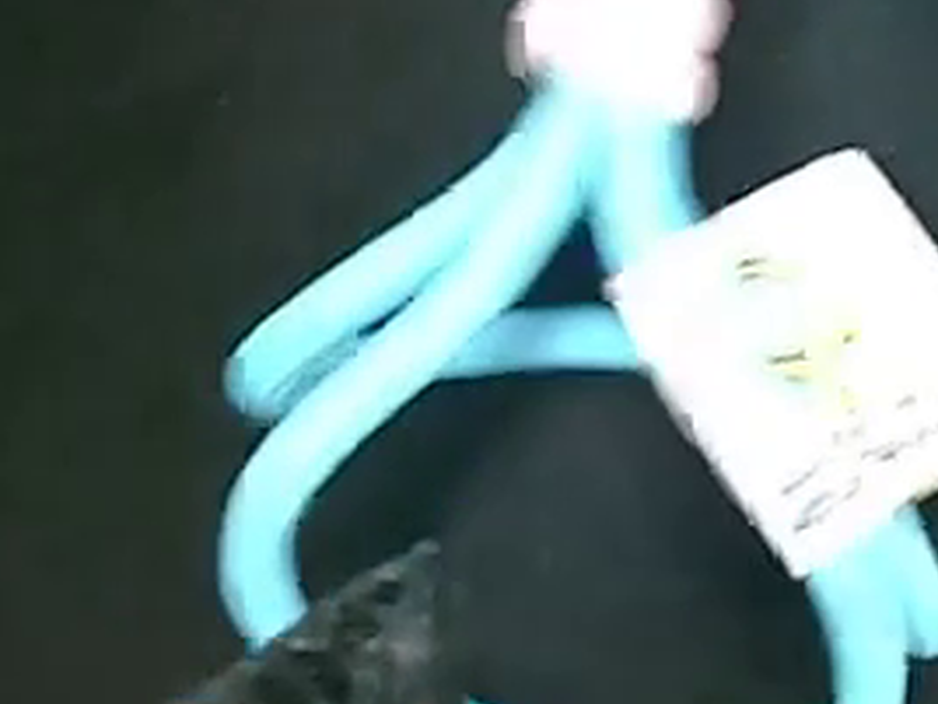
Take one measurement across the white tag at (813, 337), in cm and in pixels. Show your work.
True size ≈ 3.2 cm
Endpoints: (731, 207), (914, 497)
Size in the image = sqrt((914 - 731)^2 + (497 - 207)^2) = 343 px
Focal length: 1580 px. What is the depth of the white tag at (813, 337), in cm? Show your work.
Depth = focal length * true size / size in the image = 1580 * 3.2 / 343 = 14.7 cm
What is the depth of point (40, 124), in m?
0.15
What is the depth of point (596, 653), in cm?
16.7
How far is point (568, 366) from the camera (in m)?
0.16
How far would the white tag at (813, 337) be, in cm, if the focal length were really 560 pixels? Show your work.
Depth = focal length * true size / size in the image = 560 * 3.2 / 343 = 5.2 cm
